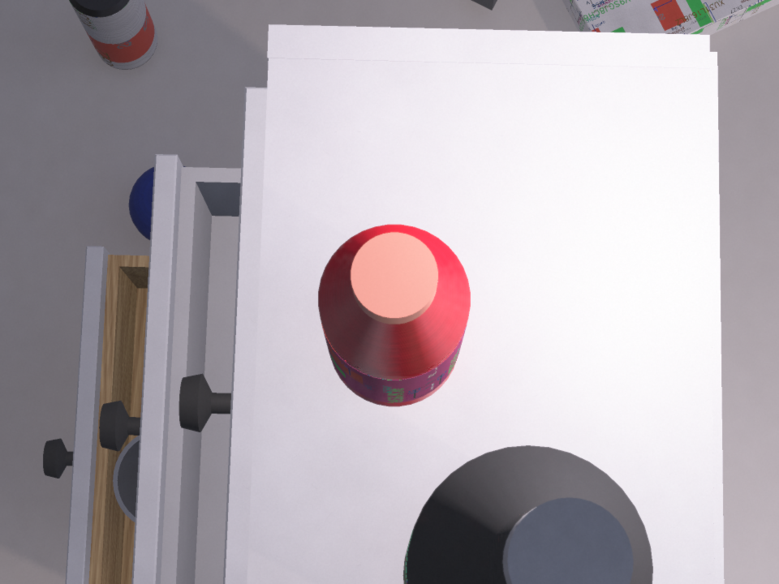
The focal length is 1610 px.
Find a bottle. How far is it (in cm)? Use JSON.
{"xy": [393, 313], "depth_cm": 55.1}
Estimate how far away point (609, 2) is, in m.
1.336
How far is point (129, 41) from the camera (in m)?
1.301
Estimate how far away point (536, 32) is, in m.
0.724
